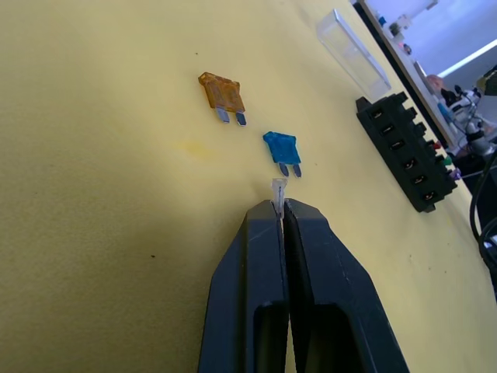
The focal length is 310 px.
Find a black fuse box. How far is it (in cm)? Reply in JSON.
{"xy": [403, 151], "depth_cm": 27.2}
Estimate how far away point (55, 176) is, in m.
0.074
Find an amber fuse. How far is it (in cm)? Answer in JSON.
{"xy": [223, 92], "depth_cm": 13.0}
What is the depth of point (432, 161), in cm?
26.5
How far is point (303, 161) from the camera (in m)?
0.158
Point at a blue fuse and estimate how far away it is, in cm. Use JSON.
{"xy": [282, 146], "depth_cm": 14.5}
